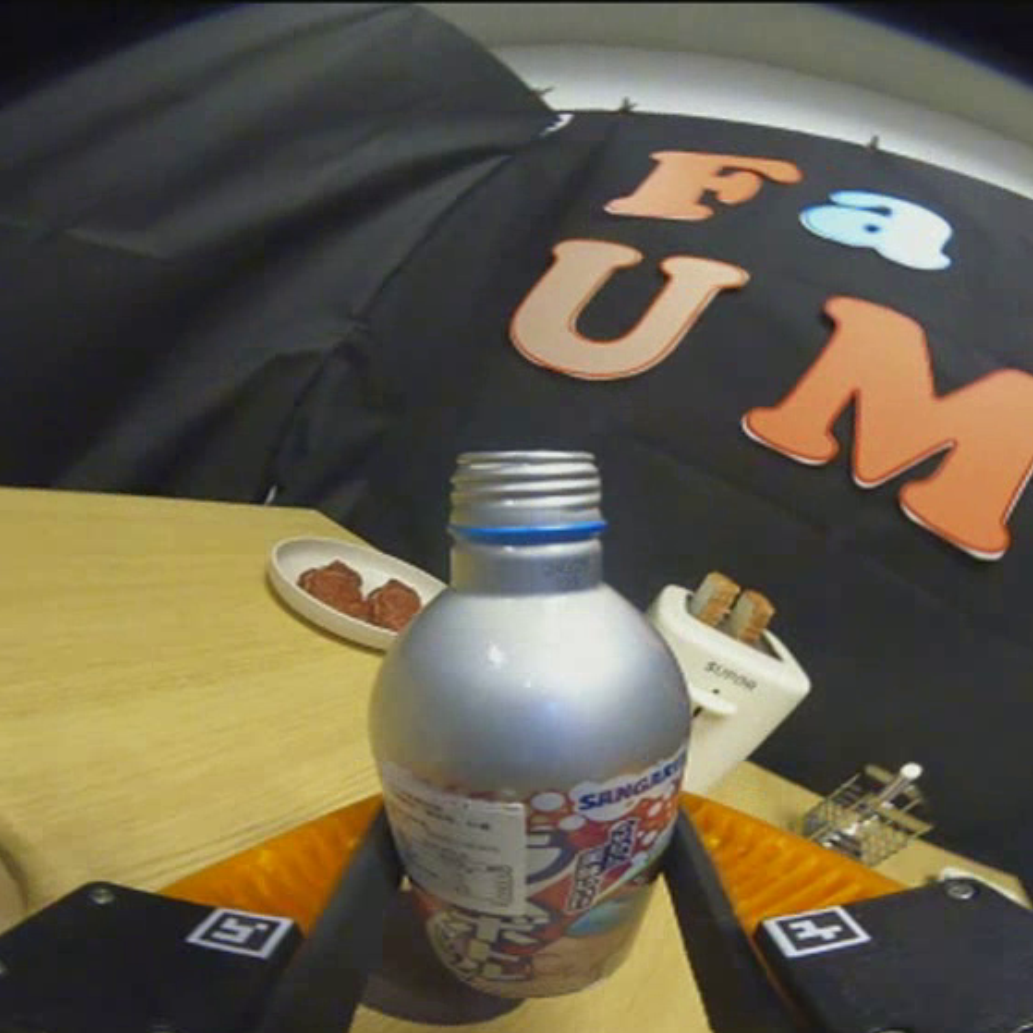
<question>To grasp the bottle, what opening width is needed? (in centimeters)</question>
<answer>About 6.0 centimeters, judging by the image.</answer>
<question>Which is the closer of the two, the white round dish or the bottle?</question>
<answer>It looks like the bottle is nearer.</answer>
